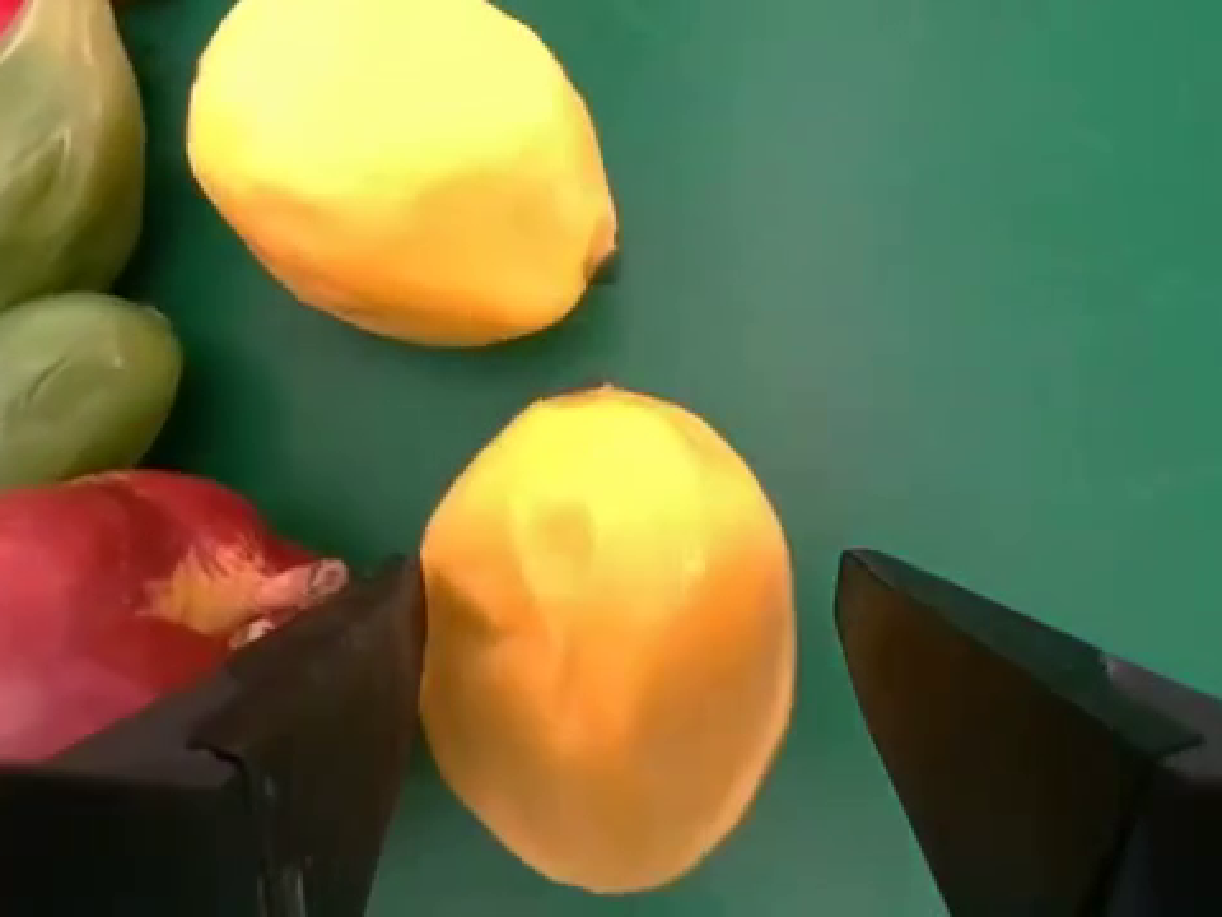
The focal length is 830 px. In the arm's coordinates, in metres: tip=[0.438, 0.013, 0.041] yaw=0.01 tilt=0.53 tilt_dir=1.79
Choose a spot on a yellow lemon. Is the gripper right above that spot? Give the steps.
Yellow lemon: pixel (609, 632)
Going straight down, the gripper lands at: (618, 599)
Offset right in the image ~ -0.001 m
Offset up in the image ~ -0.004 m
Image right, in the arm's axes = (cos(yaw), sin(yaw)) = (cos(0.01), sin(0.01)) = (1.000, 0.010)
Image up, in the arm's axes = (-sin(yaw), cos(yaw)) = (-0.010, 1.000)
Move = offset right * image right + offset up * image up = -0.001 * (1.000, 0.010) + (-0.004) * (-0.010, 1.000) = (-0.001, -0.004) m
Target = tip + move = (0.438, 0.013) + (-0.001, -0.004) = (0.437, 0.009) m
Distance to move = sqrt((-0.001)**2 + (-0.004)**2) = 0.004 m
Lined up (within 0.02 m)? 0.004 < 0.02, so yes
